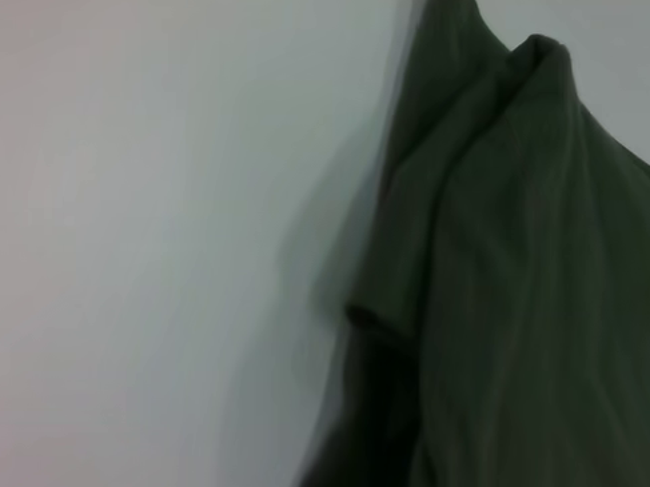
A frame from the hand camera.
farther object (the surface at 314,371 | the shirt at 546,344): the shirt at 546,344
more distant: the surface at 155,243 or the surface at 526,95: the surface at 526,95
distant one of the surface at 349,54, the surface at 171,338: the surface at 349,54
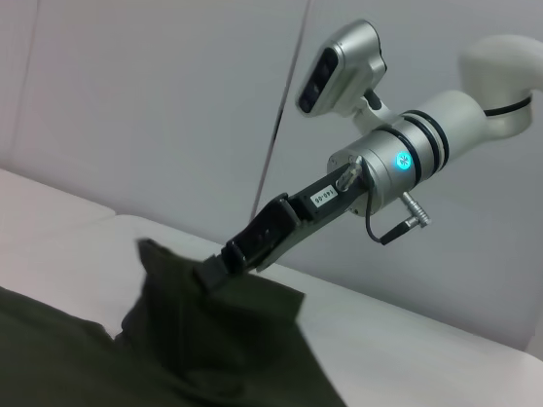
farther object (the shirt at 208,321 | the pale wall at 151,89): the pale wall
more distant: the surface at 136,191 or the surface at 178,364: the surface at 136,191
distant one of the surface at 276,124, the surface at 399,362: the surface at 276,124
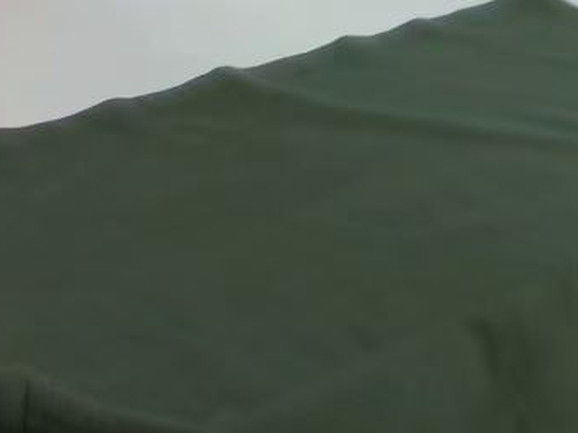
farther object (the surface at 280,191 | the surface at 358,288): the surface at 280,191
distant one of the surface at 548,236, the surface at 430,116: the surface at 430,116
